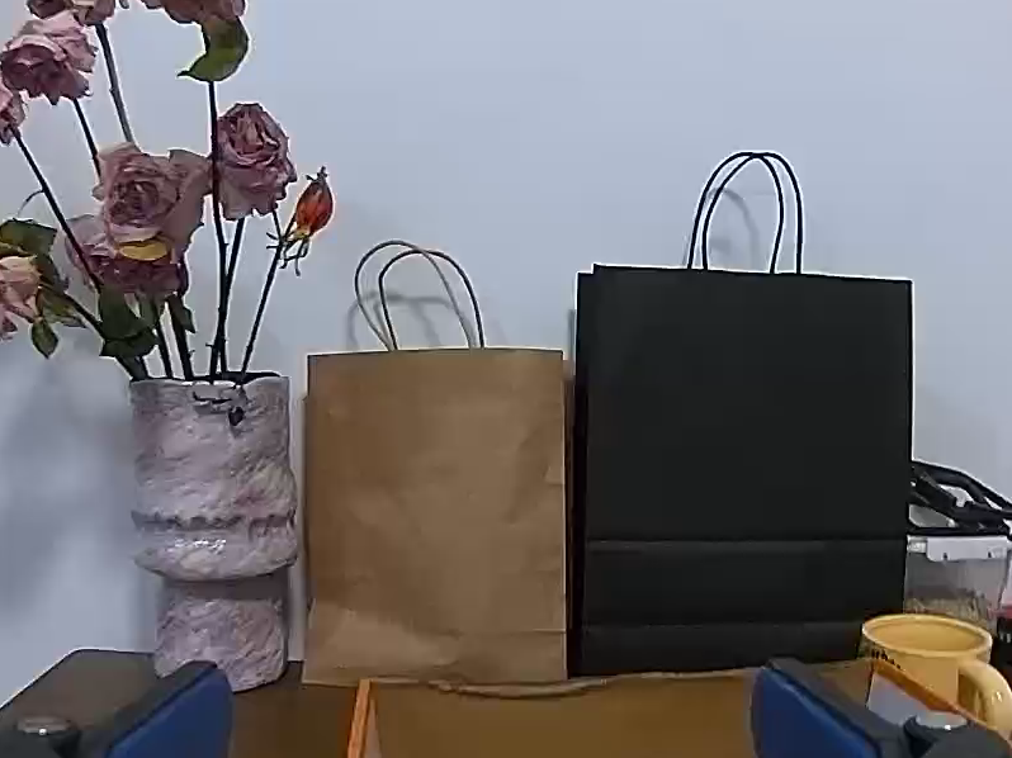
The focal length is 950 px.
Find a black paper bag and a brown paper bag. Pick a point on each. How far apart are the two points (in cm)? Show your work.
Black paper bag: pixel (742, 470), depth: about 68.4 cm
Brown paper bag: pixel (438, 515), depth: about 72.7 cm
Difference in the image plane: about 22.9 cm
Depth difference = 72.7 - 68.4 = 4.3 cm
Distance = sqrt(difference in the image plane^2 + depth difference^2) = sqrt(22.9^2 + 4.3^2) = 23.3 cm
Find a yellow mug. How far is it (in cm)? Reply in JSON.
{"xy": [939, 667], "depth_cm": 56.0}
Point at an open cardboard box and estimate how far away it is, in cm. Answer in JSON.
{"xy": [603, 730], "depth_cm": 55.7}
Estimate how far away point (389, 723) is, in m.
0.54
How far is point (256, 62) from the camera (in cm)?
76.1
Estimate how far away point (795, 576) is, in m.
0.69
